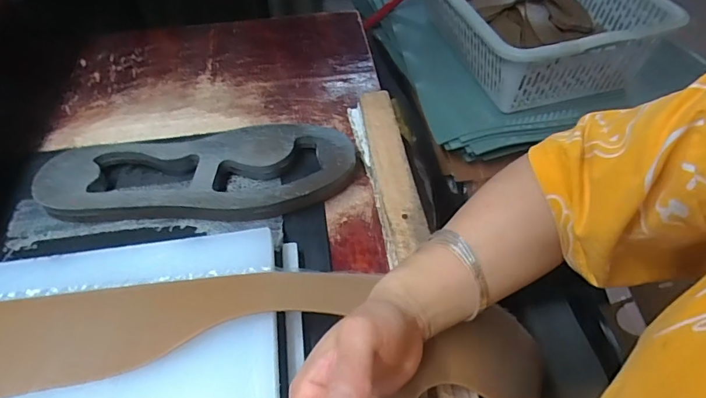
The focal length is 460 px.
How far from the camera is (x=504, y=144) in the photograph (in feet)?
2.759

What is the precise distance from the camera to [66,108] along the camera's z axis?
0.556 metres

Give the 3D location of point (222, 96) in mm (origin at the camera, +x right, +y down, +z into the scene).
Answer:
(-161, -126, 561)

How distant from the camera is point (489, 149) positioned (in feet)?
2.751

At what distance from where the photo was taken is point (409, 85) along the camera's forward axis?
3.536 ft

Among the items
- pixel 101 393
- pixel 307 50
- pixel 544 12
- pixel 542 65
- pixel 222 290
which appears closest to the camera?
pixel 101 393

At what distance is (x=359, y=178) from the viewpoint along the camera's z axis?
47.3 centimetres

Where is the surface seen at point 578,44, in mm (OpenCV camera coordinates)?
(371, -254, 750)

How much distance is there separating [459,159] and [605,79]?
0.318 meters

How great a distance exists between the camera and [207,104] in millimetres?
554

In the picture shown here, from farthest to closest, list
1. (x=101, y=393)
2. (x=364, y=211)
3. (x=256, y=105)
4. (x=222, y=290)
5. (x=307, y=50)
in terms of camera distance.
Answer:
(x=307, y=50)
(x=256, y=105)
(x=364, y=211)
(x=222, y=290)
(x=101, y=393)

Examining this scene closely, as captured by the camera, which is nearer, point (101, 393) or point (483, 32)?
point (101, 393)

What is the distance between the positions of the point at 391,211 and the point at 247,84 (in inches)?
10.94

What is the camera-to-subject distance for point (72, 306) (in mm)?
329

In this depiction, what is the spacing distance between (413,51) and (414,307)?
95.2 centimetres

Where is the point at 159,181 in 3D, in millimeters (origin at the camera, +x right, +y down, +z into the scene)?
(-200, -18, 472)

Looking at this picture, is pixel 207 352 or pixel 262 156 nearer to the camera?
pixel 207 352

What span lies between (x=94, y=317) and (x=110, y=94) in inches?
13.82

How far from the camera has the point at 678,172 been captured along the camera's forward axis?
0.788ft

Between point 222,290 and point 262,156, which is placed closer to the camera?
point 222,290

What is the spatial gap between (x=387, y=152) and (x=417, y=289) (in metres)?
0.218

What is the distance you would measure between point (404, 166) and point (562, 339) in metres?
0.955

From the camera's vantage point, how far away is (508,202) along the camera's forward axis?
0.316 meters
